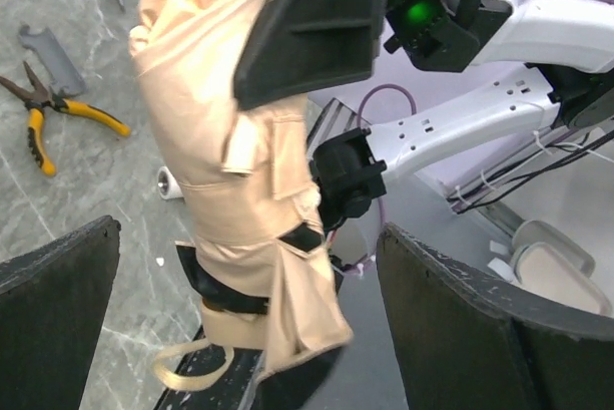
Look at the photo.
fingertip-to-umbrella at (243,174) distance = 2 cm
